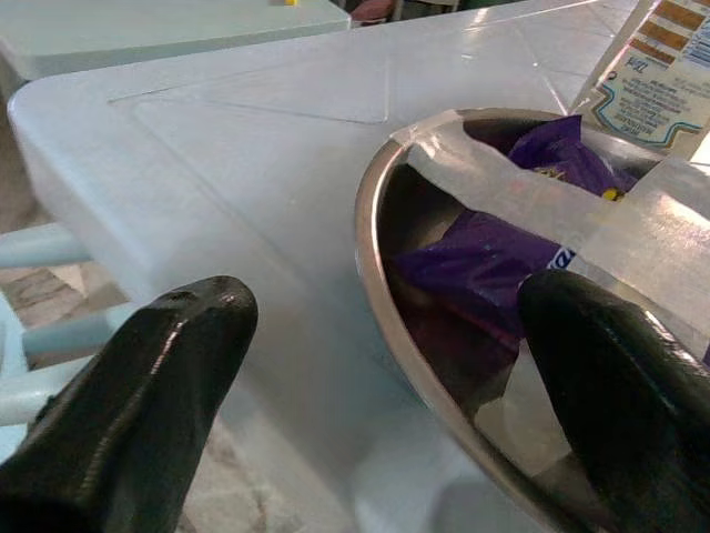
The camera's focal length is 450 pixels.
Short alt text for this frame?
Gripper over a metal bowl on a table
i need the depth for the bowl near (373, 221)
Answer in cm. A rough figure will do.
13
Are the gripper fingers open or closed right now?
The fingers are spread wide open.
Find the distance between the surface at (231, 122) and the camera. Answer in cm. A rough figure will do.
19
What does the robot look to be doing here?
Possibly picking or placing purple packets
